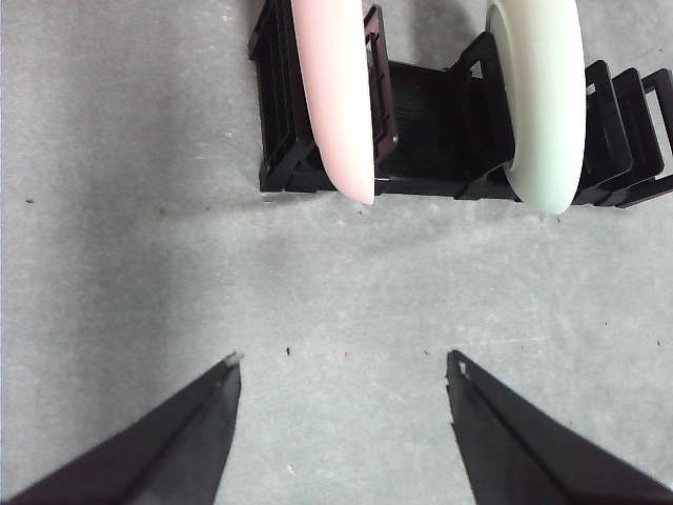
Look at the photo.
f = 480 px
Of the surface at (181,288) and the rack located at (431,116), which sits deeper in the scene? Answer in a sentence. Between the surface at (181,288) and the rack located at (431,116), the greater distance from the camera belongs to the rack located at (431,116).
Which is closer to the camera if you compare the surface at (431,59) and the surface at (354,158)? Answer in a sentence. From the camera's viewpoint, the closer of the surface at (431,59) and the surface at (354,158) is the surface at (354,158).
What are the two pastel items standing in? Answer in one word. Rack
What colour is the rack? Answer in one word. Black
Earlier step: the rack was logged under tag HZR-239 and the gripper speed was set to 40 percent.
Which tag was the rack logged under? The rack was logged under tag HZR-239.
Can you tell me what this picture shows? A pink plate and a pale green plate stand upright in a black rack on a grey speckled surface, with two dark gripper fingers at the bottom of the view.
